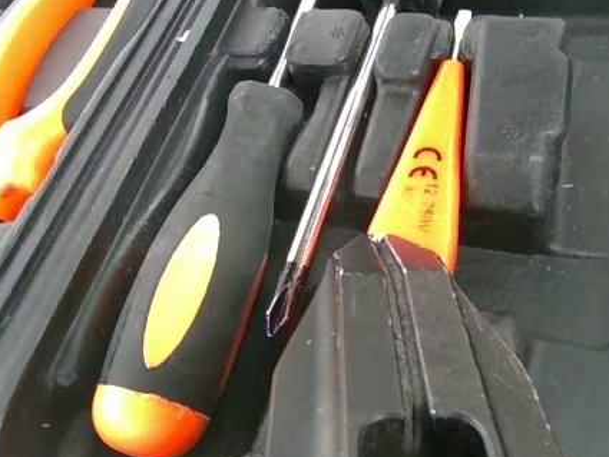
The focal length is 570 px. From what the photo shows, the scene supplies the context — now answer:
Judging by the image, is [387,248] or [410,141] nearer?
[387,248]

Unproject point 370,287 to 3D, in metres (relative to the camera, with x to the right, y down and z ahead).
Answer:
(0.009, 0.008, 0.075)

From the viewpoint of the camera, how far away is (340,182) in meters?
0.120

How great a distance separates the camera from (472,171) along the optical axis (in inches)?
4.36

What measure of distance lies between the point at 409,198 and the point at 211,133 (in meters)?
0.052

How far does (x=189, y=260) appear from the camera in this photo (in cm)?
11.0

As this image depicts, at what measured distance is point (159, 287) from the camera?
10.8cm

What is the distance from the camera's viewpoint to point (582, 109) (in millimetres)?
129

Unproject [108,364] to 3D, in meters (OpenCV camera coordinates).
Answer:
(-0.035, 0.025, 0.104)

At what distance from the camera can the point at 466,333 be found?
0.066 meters

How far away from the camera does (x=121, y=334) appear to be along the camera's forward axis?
10.6cm

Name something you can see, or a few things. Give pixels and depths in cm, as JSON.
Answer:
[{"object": "slim orange screwdriver", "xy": [426, 175], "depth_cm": 11.2}]

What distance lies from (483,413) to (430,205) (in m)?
0.056

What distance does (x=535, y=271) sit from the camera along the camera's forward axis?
0.112 meters

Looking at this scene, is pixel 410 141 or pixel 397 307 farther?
pixel 410 141

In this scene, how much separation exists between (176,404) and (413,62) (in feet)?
0.285

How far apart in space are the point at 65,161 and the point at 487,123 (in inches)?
3.60

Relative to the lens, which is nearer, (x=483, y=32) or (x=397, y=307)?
(x=397, y=307)
